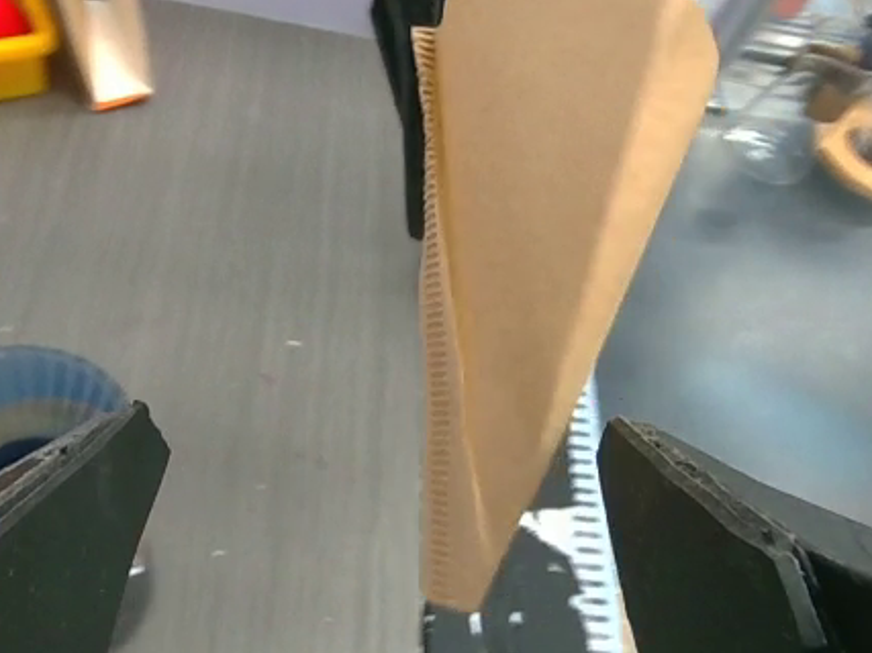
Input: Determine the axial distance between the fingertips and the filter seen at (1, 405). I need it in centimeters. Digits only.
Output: 11.3
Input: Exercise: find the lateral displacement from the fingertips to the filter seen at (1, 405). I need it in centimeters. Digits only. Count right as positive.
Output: -16.2
